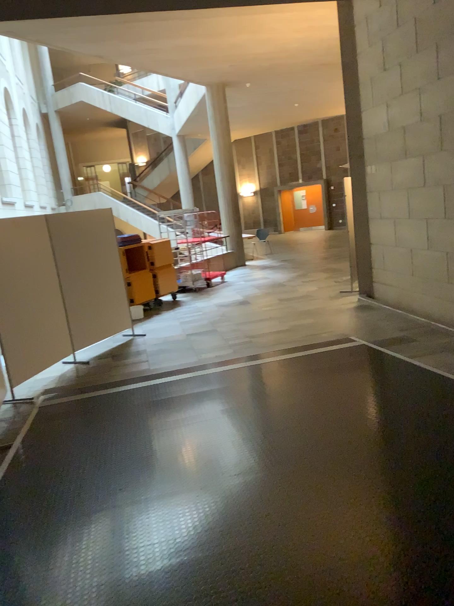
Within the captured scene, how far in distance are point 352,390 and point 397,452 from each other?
1.19m

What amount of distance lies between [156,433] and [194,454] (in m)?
0.57

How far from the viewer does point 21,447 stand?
4.09 meters

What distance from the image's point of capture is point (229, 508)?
2.63 meters

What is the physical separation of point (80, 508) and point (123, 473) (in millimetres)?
408

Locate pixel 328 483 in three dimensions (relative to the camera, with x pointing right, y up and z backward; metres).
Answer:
(0.55, -1.00, -2.75)

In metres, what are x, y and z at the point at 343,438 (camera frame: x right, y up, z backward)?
(0.75, -0.89, -3.29)

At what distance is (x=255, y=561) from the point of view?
219 cm

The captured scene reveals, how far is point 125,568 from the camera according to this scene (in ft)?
7.46

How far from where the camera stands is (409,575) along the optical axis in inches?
78.6

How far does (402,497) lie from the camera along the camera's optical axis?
2535mm

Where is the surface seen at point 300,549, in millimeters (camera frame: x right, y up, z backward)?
(321, -1098, -2225)

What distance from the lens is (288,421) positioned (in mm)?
3676

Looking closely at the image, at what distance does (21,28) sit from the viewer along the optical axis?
327cm

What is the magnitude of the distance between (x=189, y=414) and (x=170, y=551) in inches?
70.0

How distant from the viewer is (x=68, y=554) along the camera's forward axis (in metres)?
2.44
